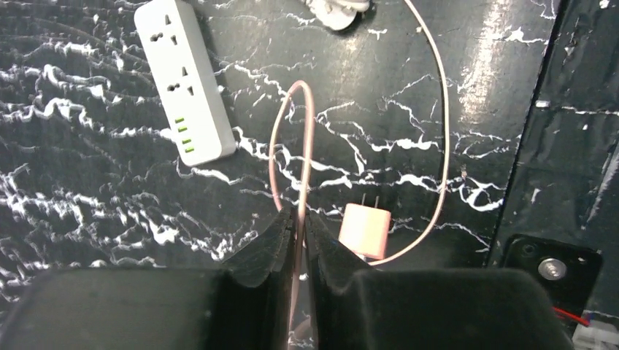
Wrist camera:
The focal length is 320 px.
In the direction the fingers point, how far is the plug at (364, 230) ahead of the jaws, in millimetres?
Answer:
approx. 63mm
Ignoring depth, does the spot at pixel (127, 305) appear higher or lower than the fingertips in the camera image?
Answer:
lower
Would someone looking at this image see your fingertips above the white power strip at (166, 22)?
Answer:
no
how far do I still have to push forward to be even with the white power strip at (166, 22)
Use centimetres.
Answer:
approx. 22.2cm
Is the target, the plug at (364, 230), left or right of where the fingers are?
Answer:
right
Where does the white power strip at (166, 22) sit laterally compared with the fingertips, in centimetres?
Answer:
12.8cm to the left
